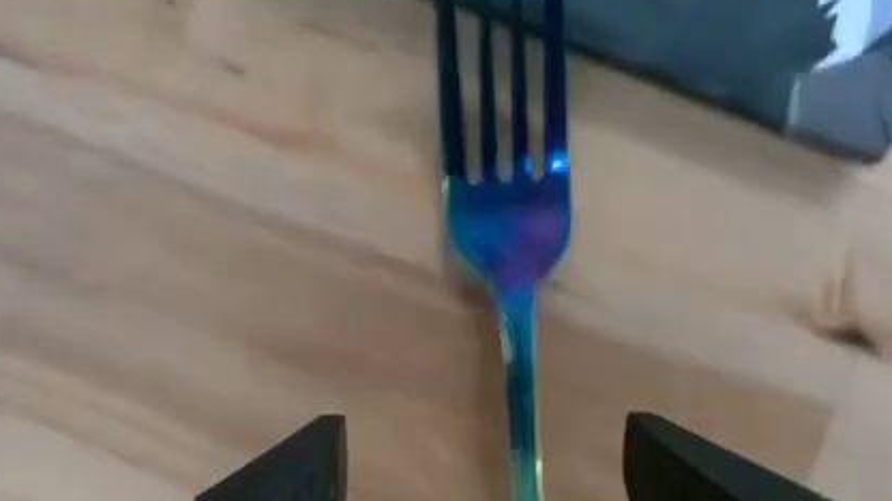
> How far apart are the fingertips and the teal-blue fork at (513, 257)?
Around 4.5 centimetres to the teal-blue fork at (513, 257).
